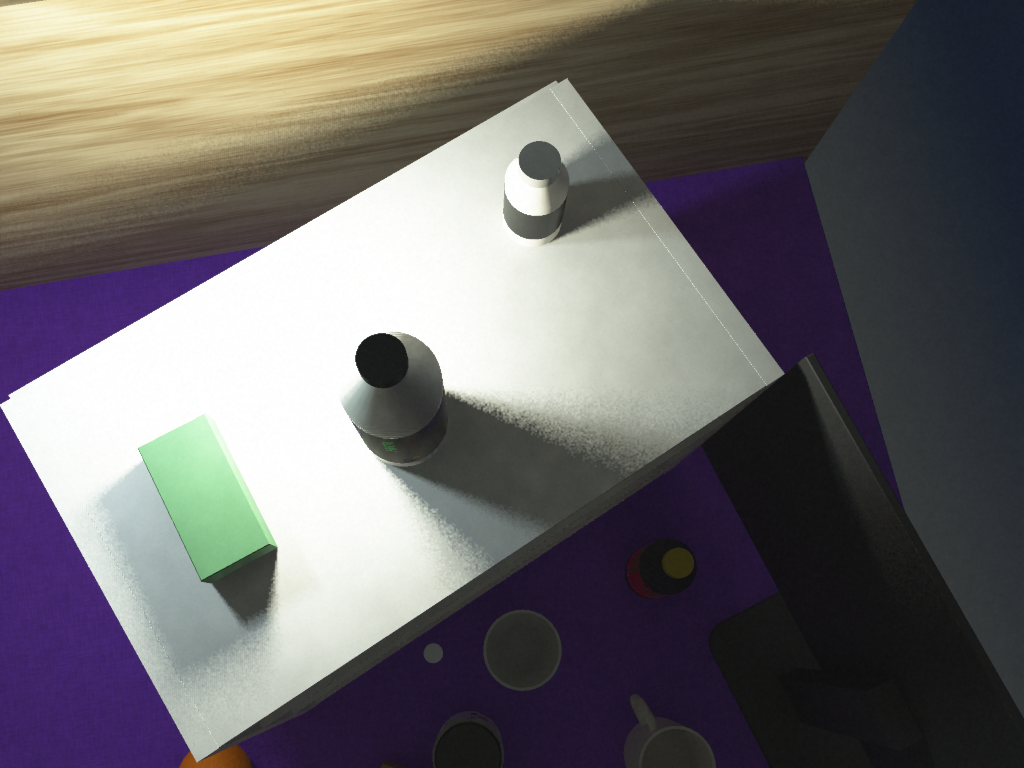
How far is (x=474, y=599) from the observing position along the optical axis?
1.143 metres

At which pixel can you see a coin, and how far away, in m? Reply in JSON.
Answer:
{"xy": [433, 653], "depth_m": 1.133}

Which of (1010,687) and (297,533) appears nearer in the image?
(297,533)

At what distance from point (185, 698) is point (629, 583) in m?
0.581

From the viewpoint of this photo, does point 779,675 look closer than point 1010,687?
Yes

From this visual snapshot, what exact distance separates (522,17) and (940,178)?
143.7cm

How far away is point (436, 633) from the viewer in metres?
1.141

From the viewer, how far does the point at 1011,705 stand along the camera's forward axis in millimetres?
698

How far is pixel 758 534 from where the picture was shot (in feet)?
3.470

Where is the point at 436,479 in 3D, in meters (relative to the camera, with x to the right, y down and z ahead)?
(-0.056, 0.071, 0.738)

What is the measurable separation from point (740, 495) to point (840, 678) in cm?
20.6

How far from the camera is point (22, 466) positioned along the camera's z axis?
1172mm

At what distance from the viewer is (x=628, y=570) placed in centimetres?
113.4

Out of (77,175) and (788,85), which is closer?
(77,175)

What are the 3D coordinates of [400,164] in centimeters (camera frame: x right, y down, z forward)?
(-12.5, -24.6, 110.8)

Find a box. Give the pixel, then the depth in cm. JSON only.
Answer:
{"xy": [207, 498], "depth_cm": 70.1}

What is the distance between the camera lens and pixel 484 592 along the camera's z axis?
44.75 inches

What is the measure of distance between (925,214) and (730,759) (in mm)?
1314

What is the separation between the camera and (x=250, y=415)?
0.745 meters
